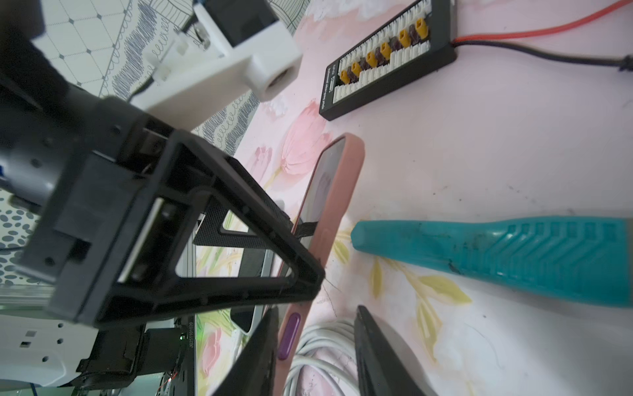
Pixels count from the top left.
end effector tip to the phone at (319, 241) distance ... 3.1 centimetres
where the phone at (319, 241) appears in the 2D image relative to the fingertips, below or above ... above
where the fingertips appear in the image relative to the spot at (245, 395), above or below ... above
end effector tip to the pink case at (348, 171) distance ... 6.5 centimetres
